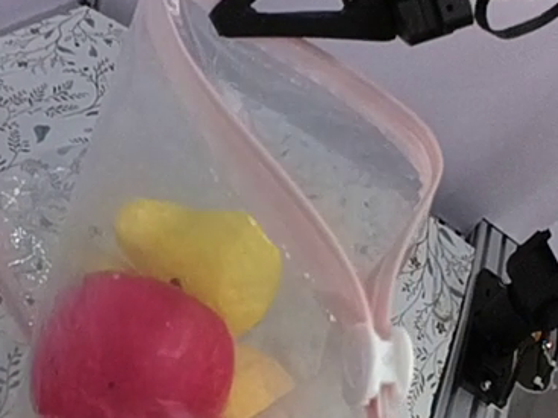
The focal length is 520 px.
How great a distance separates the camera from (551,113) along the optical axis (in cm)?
62.6

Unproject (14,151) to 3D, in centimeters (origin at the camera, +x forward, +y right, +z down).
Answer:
(49.5, -27.7, -6.5)

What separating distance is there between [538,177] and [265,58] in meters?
0.585

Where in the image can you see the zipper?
(431, 184)

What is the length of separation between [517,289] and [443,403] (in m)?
0.143

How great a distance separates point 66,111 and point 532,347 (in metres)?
0.635

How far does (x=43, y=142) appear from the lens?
52.1cm

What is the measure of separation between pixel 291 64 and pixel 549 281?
37.5 cm

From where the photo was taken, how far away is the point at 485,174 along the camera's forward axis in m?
0.711

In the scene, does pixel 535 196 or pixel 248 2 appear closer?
pixel 248 2

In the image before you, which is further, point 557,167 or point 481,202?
point 481,202

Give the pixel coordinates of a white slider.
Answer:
(374, 364)

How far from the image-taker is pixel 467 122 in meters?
0.680

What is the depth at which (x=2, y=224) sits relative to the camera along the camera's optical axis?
16.73 inches

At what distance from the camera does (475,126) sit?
2.233 ft

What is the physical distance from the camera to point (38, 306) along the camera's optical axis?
15.34 inches

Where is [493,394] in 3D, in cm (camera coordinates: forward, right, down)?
(49.9, 23.2, 19.5)

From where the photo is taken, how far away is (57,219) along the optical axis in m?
0.459

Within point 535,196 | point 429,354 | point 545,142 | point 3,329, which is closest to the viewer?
point 3,329
